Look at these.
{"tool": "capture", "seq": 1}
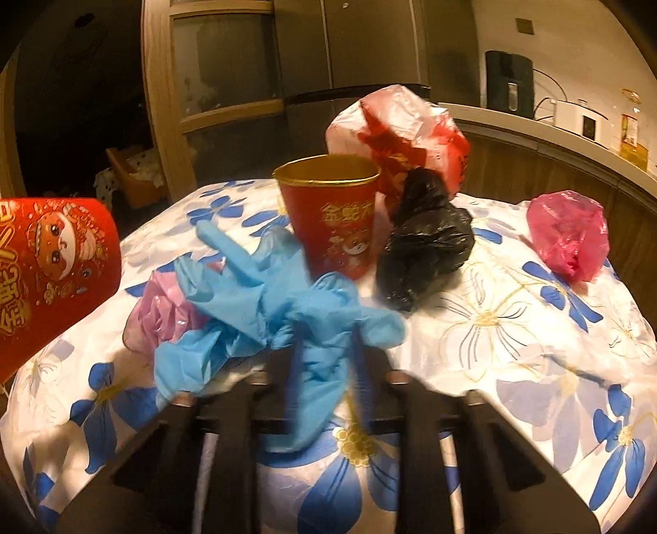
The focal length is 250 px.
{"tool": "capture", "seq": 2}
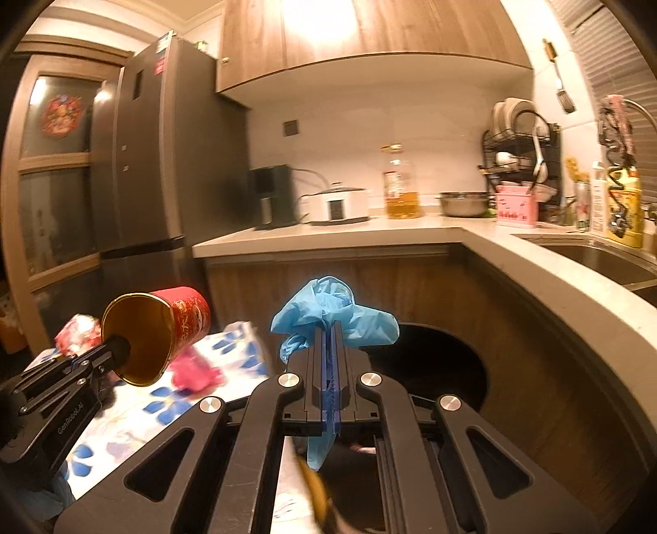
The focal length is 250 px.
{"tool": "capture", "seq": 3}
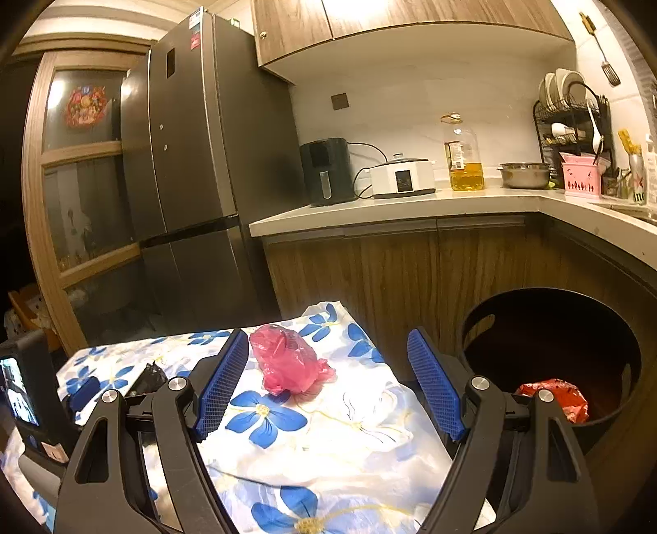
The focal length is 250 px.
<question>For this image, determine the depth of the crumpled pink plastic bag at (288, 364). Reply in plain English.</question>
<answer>It's about 262mm away.</answer>
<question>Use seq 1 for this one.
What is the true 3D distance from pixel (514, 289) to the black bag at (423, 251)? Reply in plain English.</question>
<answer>I'd say 97mm.</answer>
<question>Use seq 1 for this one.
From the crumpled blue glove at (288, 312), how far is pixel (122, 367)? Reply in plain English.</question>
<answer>Approximately 126mm.</answer>
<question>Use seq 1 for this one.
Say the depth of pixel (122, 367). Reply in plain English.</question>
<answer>Looks like 120mm.</answer>
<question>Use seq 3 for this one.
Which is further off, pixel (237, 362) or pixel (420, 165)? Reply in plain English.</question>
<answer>I think pixel (420, 165).</answer>
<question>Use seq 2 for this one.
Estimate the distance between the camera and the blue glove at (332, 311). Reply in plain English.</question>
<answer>It's about 122mm away.</answer>
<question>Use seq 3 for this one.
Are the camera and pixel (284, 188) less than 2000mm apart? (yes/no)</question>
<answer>Yes</answer>
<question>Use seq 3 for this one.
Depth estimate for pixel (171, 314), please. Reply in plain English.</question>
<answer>Looks like 1115mm.</answer>
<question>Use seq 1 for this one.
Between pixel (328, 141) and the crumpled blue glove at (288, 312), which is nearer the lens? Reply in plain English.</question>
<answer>Pretty sure it's the crumpled blue glove at (288, 312).</answer>
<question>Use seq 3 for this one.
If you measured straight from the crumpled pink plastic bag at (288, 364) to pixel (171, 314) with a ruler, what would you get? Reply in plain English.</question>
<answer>I'd say 1150mm.</answer>
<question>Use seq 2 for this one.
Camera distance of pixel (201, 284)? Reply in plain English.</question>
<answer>Roughly 949mm from the viewpoint.</answer>
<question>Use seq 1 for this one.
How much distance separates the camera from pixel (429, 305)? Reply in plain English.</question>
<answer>Depth: 160mm.</answer>
